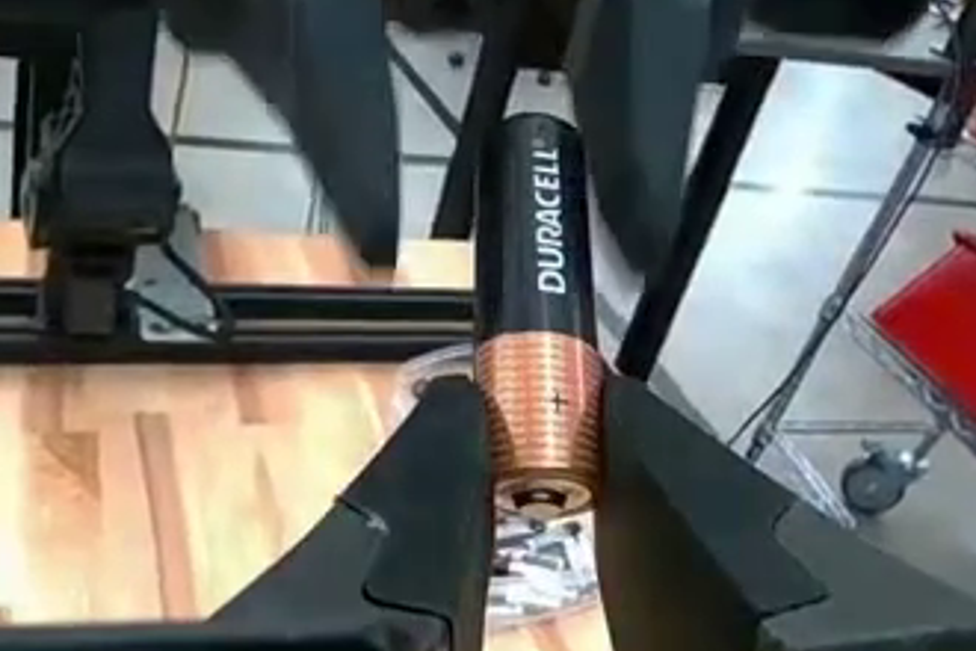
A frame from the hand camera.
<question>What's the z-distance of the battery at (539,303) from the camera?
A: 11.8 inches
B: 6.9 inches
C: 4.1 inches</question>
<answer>C</answer>
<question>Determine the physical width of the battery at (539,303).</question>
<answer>0.5 inches.</answer>
